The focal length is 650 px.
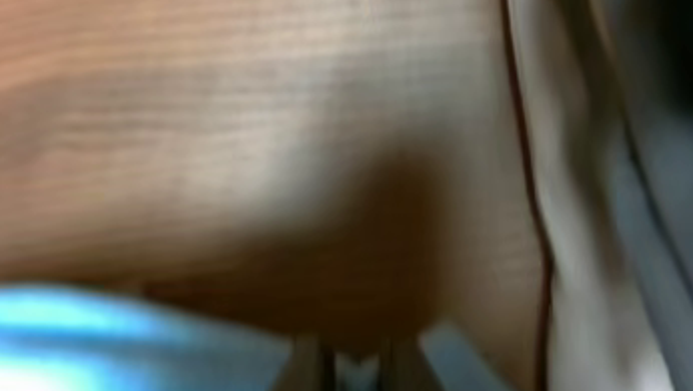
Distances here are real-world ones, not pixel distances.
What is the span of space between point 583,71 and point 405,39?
1.83 inches

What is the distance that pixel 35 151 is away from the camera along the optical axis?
0.176m

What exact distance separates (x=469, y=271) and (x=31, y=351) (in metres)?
0.119

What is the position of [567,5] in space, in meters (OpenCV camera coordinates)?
(0.057, -0.049, 0.163)

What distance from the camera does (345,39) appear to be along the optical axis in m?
0.170

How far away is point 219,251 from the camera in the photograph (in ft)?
0.574

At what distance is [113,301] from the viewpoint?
17.7 centimetres

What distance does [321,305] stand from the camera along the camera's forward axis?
0.573 feet

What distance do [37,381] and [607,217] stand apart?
0.155 metres

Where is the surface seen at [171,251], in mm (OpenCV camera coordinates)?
(-47, 15, 176)

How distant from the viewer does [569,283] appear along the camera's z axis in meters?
0.165

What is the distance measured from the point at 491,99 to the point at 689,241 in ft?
0.191

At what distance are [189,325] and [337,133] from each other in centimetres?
6.4

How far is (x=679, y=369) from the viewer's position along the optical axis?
0.533 ft

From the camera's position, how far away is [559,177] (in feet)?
0.538

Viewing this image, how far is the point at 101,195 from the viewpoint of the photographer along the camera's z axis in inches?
6.91

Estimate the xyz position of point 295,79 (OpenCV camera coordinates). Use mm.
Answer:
(-14, -31, 171)

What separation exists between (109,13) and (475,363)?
0.134 meters
